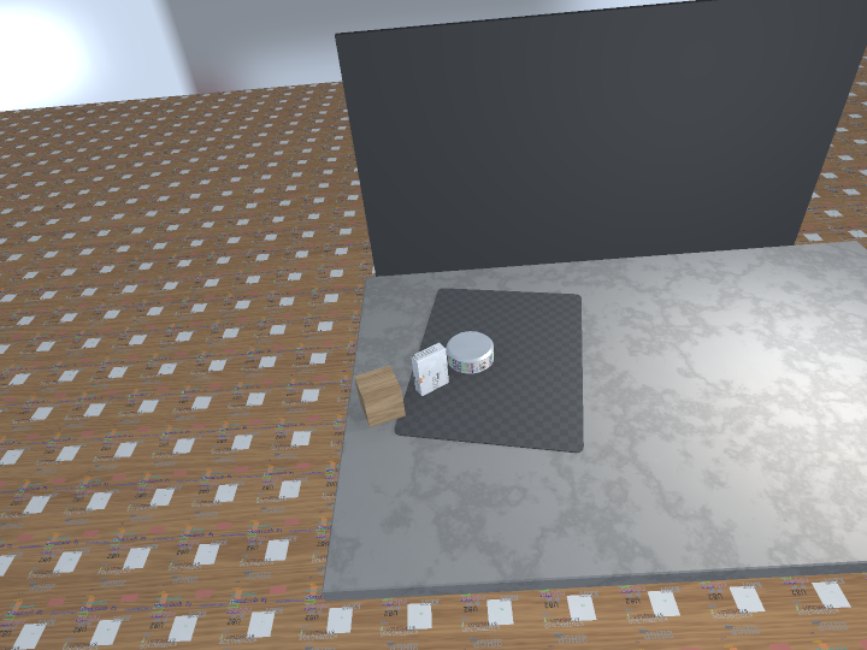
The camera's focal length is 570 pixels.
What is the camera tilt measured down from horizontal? approx. 38 deg
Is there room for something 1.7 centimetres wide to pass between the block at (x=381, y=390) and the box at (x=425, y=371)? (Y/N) Y
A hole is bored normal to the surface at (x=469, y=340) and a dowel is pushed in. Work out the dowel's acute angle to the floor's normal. approx. 0 deg
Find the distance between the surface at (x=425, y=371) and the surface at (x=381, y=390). approx. 8.6 centimetres
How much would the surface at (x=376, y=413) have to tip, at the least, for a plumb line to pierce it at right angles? approx. 90 deg
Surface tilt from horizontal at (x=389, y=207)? approx. 90 deg
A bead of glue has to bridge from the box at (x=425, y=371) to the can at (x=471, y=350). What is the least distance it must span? approx. 2.4 centimetres
